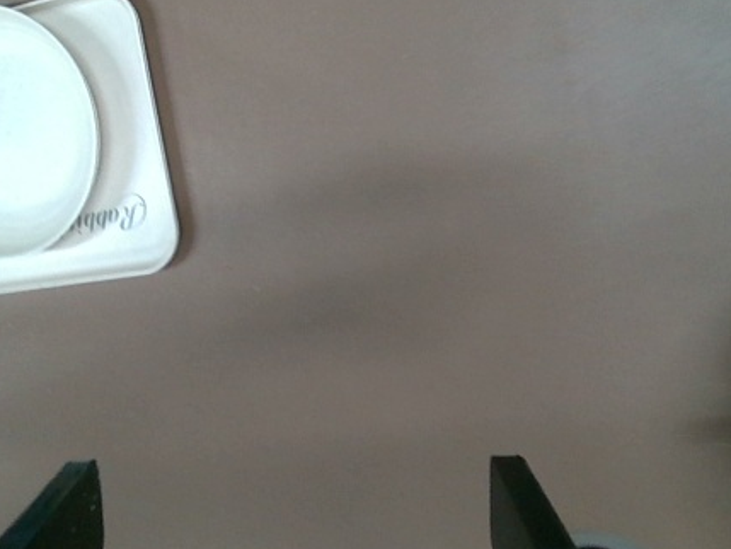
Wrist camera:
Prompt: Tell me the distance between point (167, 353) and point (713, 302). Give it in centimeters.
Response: Best guess: 39.7 centimetres.

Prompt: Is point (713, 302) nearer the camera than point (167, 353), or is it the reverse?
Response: Going with point (713, 302).

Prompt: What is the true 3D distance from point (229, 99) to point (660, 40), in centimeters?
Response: They're about 29.1 centimetres apart.

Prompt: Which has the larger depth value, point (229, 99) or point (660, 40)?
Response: The farther one is point (229, 99).

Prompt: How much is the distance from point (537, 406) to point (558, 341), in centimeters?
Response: roughly 4.9 centimetres

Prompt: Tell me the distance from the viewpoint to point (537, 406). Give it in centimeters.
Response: Estimated at 47.1 centimetres.

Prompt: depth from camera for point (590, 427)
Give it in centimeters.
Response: 46.5 centimetres from the camera.

